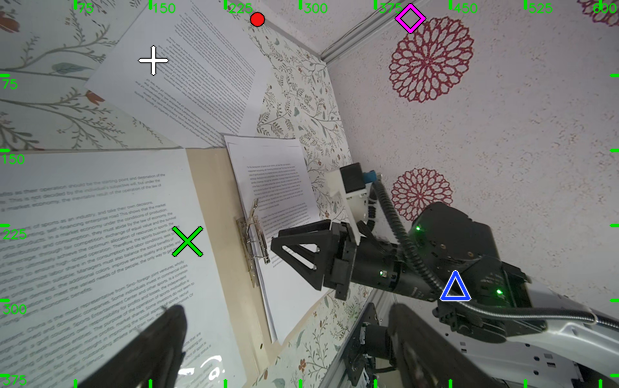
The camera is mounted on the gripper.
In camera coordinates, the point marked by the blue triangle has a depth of 22.4 cm.
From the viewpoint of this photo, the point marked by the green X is 26.8 cm away.
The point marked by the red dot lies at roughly 49.4 cm from the camera.
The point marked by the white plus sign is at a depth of 28.7 cm.
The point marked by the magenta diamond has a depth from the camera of 64.5 cm.
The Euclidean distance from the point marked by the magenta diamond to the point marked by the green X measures 81.9 cm.
